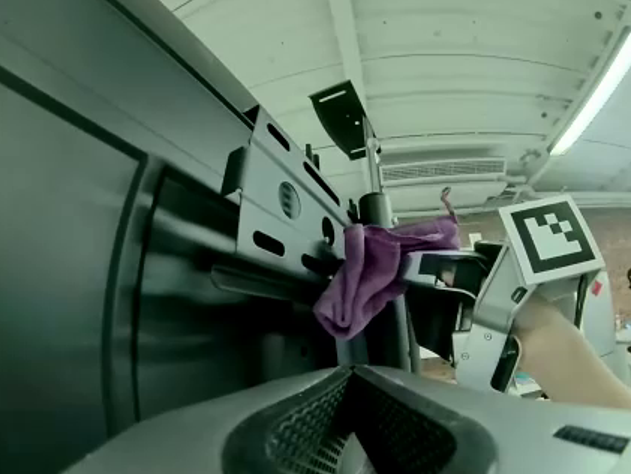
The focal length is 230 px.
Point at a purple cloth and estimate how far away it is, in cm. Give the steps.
Pixel: (364, 284)
Endpoints: (315, 312), (421, 222)
Span in pixels = sqrt((421 - 315)^2 + (312 - 222)^2) = 139 px
True span: about 13.1 cm
Depth = focal length * true span / span in pixels = 230 * 13.1 / 139 = 21.7 cm
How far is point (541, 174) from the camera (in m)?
2.070
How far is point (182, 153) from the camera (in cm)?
16.5
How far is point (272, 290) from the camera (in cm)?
15.3
